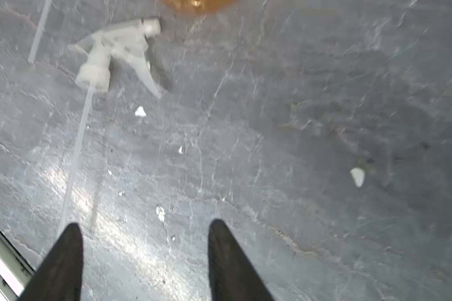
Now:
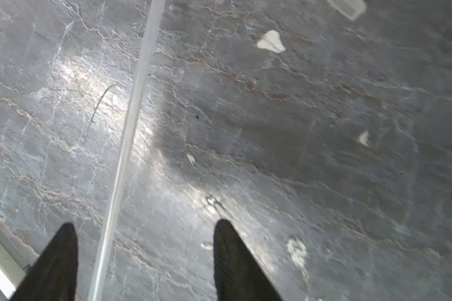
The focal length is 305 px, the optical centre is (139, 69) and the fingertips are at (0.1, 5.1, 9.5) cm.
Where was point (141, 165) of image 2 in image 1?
[86, 180]
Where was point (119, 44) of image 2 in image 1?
[75, 120]
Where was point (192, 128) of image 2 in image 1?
[110, 157]
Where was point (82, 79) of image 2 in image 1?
[57, 139]
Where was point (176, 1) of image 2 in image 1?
[100, 97]
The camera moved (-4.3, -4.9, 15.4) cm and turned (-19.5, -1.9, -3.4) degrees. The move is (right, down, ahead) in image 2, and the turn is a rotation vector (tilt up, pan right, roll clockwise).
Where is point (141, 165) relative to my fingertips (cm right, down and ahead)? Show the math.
In image 1: (86, 180)
Lens distortion: small, but non-square pixels can throw off triangulation
Depth ≈ 14.6 cm
Right of the camera ≈ 0.1 cm
Down from the camera ≈ 4.3 cm
Offset = (right, down, depth) − fingertips = (0.1, 4.3, 14.6) − (0.1, 5.1, 9.5) = (0.0, -0.8, 5.1) cm
Between the fingers? no
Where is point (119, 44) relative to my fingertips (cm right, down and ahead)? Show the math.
In image 1: (75, 120)
Lens distortion: small
Without the rotation = (75, 120) rotated by (19.5, 1.9, 3.4) degrees = (86, 12)
Disparity in x = 86 − 119 = -33 px
Pixels from centre = 86 − 139 = -53 px
Depth = (focal length × move right − pixels from centre × move ahead) ÷ disparity = (305 × (-4.3) − (-53) × 15.4) ÷ (-33) = (-1311.5 − (-816.2)) ÷ (-33) = -495.3 ÷ (-33) = 15.0 cm
Right of the camera ≈ -0.9 cm
Down from the camera ≈ -1.1 cm
Offset = (right, down, depth) − fingertips = (-0.9, -1.1, 15.0) − (0.1, 5.1, 9.5) = (-1.0, -6.2, 5.5) cm
Between the fingers? no
